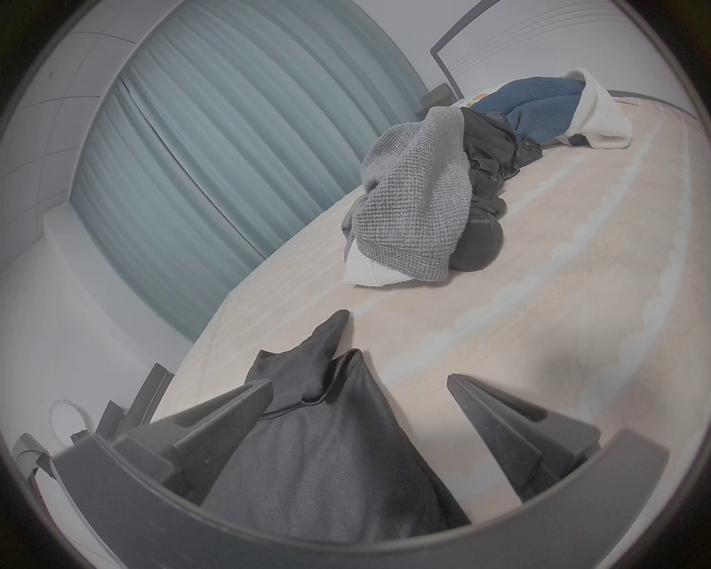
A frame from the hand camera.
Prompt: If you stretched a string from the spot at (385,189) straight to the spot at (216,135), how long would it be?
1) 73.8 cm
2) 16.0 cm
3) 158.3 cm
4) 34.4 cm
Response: 3

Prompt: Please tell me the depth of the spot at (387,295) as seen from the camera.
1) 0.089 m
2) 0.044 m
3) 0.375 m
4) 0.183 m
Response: 4

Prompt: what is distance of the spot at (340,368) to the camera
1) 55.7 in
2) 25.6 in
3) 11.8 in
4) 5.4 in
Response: 4

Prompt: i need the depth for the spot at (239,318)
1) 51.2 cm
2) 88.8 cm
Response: 1

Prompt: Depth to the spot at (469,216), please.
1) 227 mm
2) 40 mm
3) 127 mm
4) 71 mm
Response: 3

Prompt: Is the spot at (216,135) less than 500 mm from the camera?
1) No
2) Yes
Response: 1

